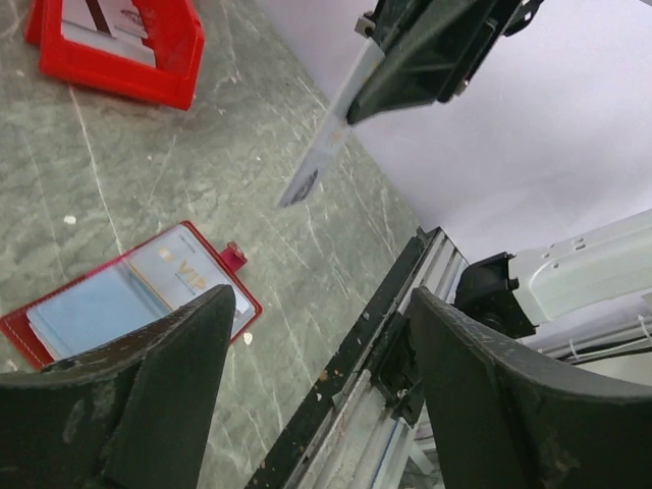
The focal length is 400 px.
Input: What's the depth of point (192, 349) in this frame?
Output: 3.8 inches
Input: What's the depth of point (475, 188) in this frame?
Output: 26.1 inches
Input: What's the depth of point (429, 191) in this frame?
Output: 27.5 inches
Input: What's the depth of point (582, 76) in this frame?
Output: 20.7 inches
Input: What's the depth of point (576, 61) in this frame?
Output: 20.5 inches
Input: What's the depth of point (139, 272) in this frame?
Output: 11.2 inches
